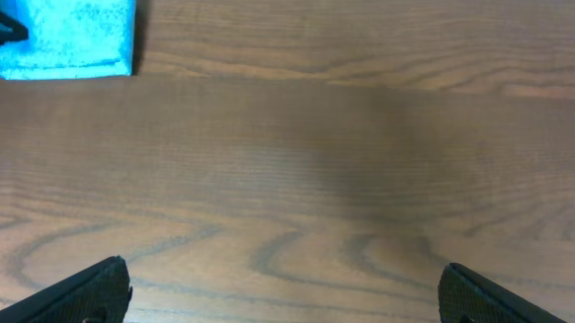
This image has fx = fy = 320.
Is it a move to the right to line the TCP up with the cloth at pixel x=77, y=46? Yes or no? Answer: no
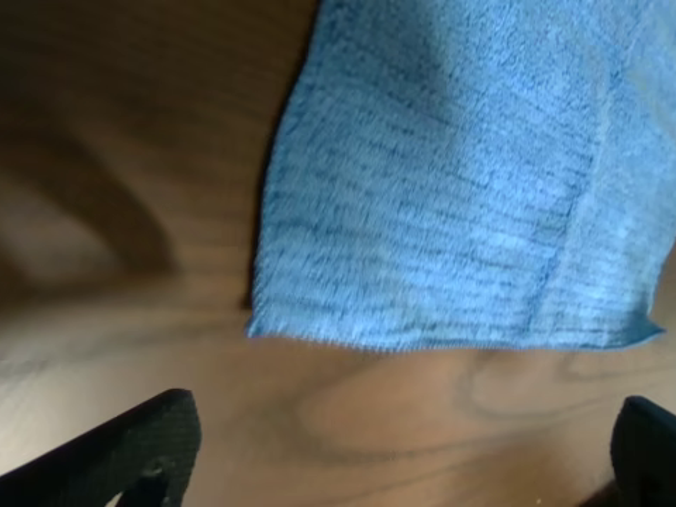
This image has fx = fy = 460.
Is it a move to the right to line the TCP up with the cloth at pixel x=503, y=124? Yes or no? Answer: yes
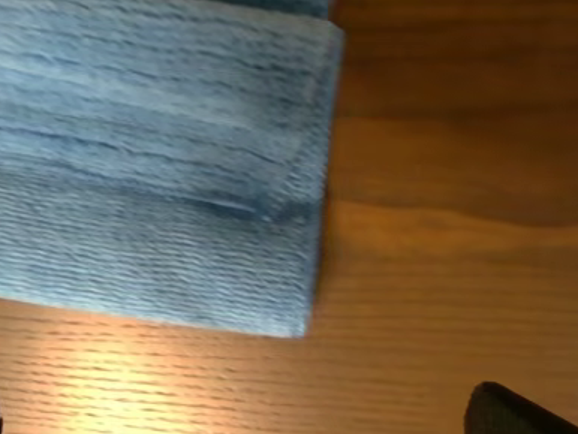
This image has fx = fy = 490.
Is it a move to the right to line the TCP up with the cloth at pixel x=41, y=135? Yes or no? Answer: no
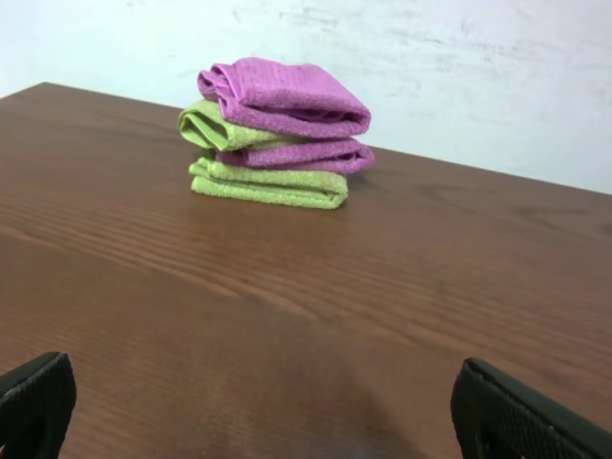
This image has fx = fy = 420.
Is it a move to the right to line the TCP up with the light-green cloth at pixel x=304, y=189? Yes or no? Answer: yes
